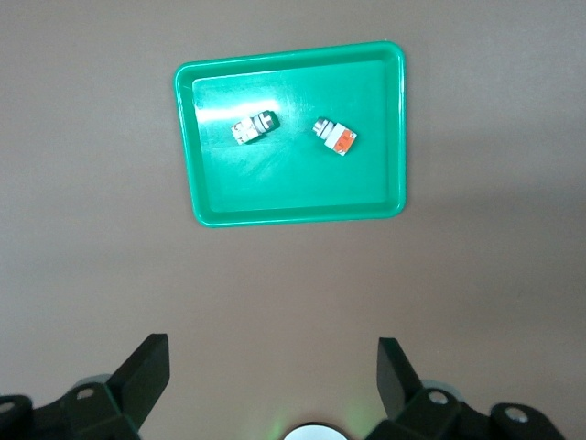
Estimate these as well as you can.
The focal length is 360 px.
- When you look at this photo, can you tell me which of the two, point 139,127 or point 257,375, is positioned farther away from the camera that took it?
- Point 257,375.
- When you look at this photo, can you tell me which of the two, point 130,269 or point 126,58, is positioned farther away from the camera that took it?
- Point 130,269.
- how far away is point 569,232 from point 139,127
- Around 0.706 m.
